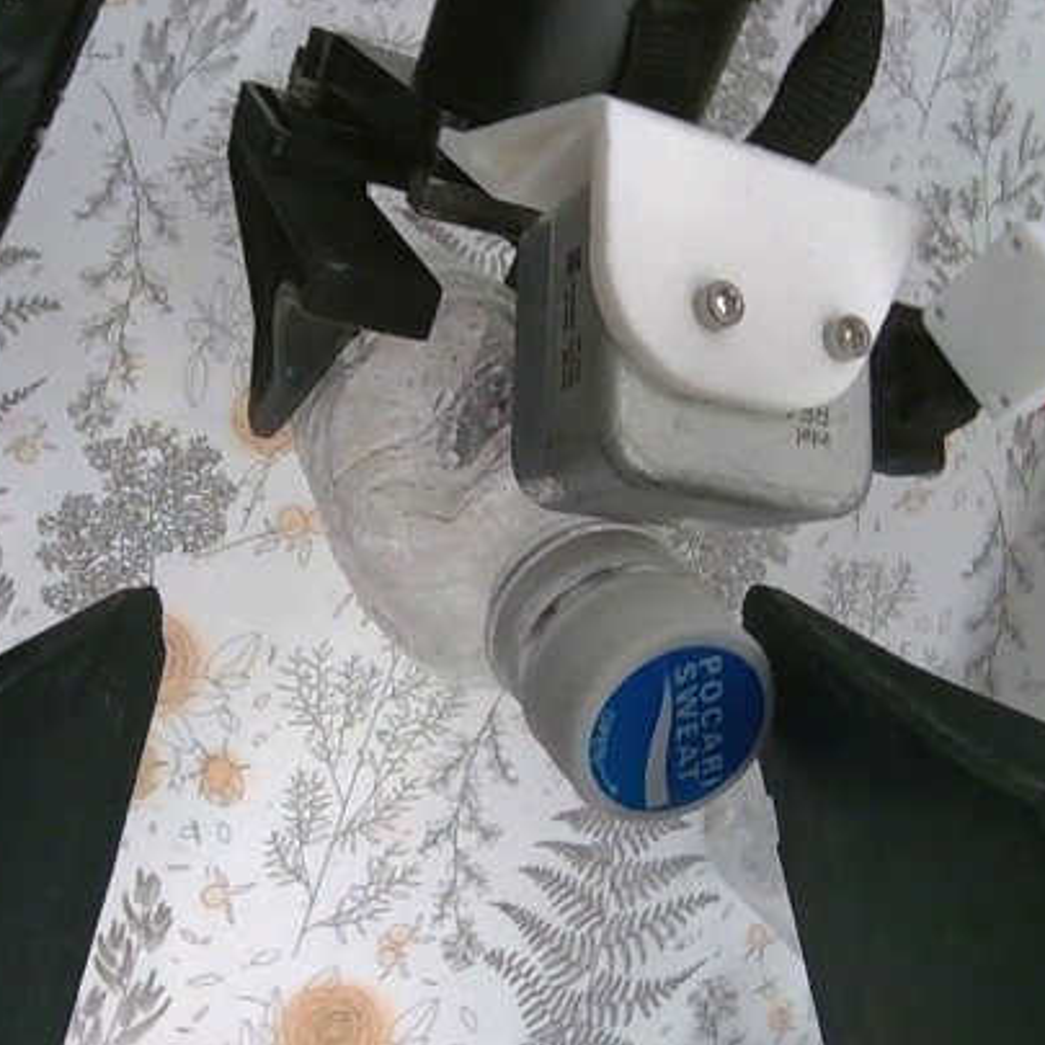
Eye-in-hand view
Does the label seen at (677, 728) measure wider than 4 cm across? Reply YES or NO.

NO

i need the depth for the bottle seen at (643, 687)
Give it in centimeters.

roughly 12.3 cm

How far away does the label seen at (677, 728) sit from the point where this was shot? Give it in centimeters.

roughly 12.6 cm

Calculate the distance from the bottle seen at (643, 687) to the label seen at (677, 728). Give it in centimeters.

roughly 0.8 cm

